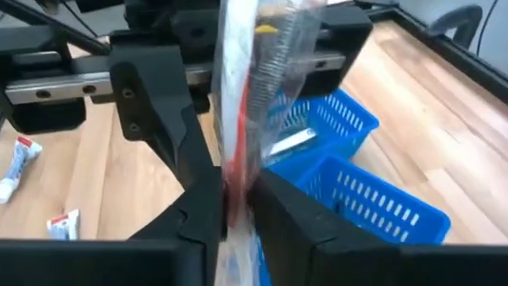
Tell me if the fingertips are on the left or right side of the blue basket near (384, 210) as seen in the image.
left
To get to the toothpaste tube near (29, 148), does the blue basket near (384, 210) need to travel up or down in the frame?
up
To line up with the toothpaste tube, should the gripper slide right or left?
left
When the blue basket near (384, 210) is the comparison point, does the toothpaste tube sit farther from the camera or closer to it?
farther
